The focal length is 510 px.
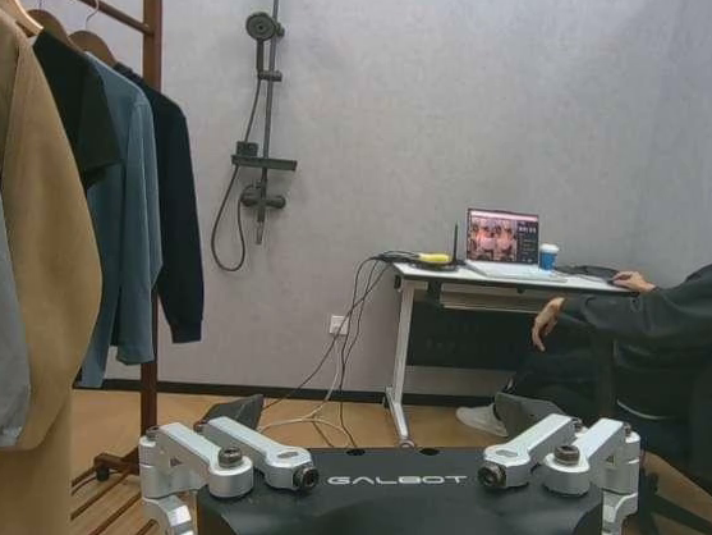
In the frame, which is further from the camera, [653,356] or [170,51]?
[170,51]

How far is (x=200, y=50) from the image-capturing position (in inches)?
85.17

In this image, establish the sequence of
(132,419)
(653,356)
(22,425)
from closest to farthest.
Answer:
(22,425), (653,356), (132,419)

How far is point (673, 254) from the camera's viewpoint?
220.9cm

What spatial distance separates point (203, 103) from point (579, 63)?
169.7 centimetres

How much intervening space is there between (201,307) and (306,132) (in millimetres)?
1174

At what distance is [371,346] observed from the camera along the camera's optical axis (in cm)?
242.7

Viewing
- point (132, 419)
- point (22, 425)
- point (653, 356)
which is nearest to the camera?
point (22, 425)

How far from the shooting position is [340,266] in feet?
7.763

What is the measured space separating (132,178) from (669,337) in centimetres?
131.7

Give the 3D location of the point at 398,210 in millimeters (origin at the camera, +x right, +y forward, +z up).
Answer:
(195, 2352, 262)

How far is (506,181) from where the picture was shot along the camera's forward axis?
2379 millimetres

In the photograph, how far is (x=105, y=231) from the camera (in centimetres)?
107.5

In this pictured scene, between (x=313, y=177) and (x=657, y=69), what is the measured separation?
1.673m

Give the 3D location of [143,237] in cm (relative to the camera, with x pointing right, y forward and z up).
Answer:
(-46.1, 109.3, 6.5)

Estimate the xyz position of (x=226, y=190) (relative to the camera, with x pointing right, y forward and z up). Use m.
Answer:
(-0.576, 2.259, 0.343)

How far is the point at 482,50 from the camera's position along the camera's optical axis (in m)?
2.278

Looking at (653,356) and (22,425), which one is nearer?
(22,425)

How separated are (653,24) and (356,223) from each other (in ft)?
5.356

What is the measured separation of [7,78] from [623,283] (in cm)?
205.9

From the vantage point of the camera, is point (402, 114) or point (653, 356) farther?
point (402, 114)

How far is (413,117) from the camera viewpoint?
2294 millimetres

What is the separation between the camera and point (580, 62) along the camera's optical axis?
232.6 centimetres
